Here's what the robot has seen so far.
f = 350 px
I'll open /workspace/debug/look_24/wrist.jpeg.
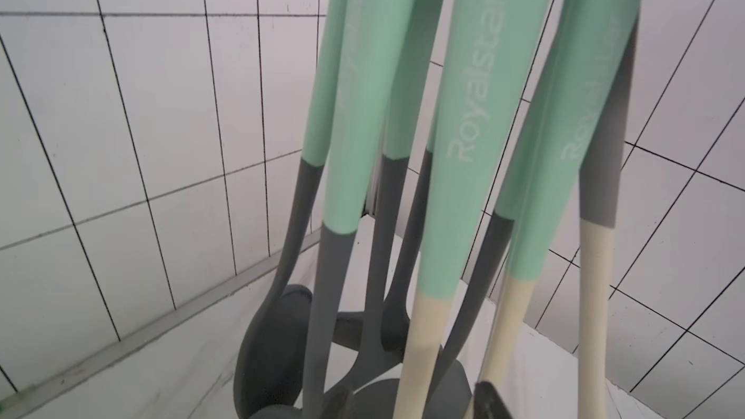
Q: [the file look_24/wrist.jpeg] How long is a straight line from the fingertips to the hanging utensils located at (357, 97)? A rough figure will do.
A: Around 7 cm.
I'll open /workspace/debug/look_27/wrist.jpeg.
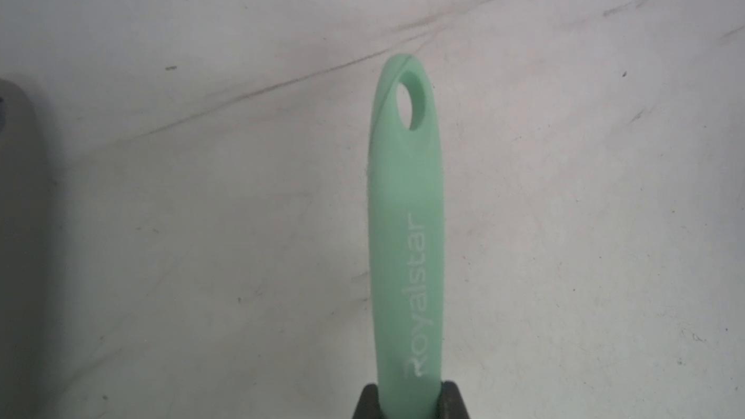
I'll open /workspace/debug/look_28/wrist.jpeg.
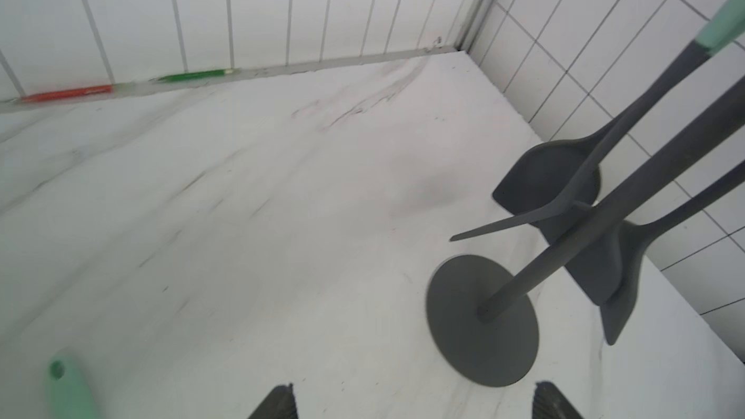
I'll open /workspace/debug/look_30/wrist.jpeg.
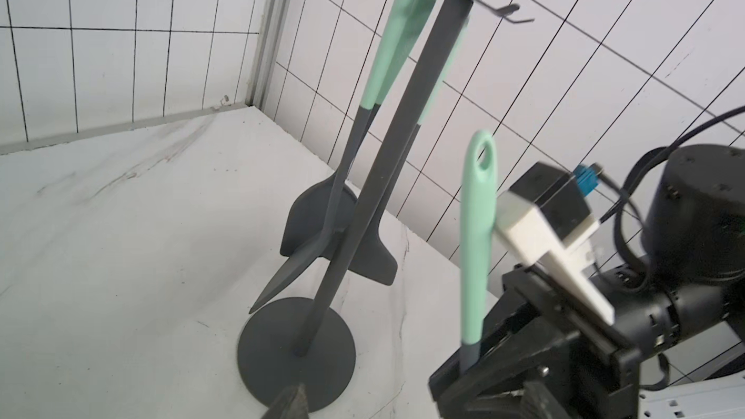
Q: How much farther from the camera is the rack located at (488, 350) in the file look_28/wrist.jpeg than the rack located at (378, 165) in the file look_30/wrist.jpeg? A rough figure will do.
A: 8 cm.
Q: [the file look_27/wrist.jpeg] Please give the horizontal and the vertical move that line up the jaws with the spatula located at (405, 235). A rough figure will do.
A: 0 cm to the left, 5 cm up.
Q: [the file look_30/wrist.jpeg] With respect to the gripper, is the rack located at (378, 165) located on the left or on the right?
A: Left.
